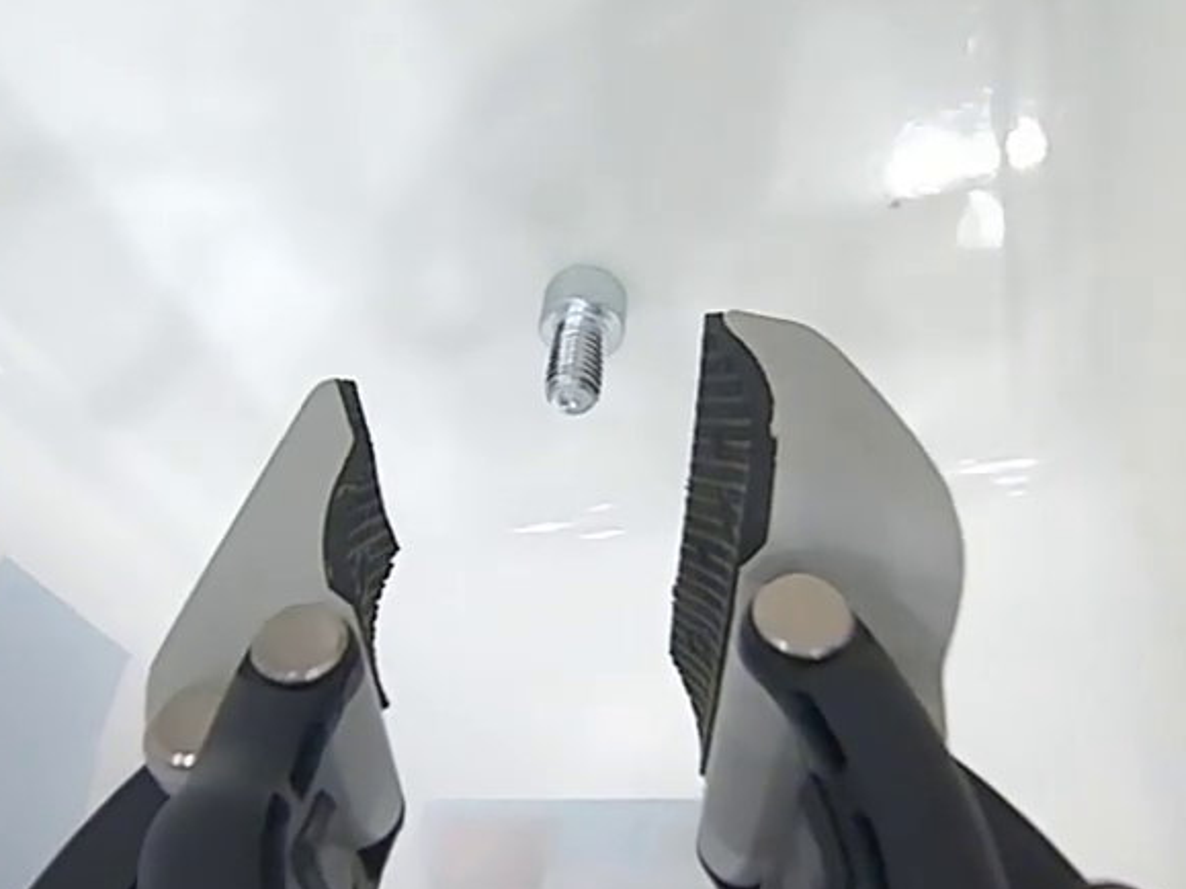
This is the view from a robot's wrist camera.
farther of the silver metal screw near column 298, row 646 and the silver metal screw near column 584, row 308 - The silver metal screw near column 584, row 308.
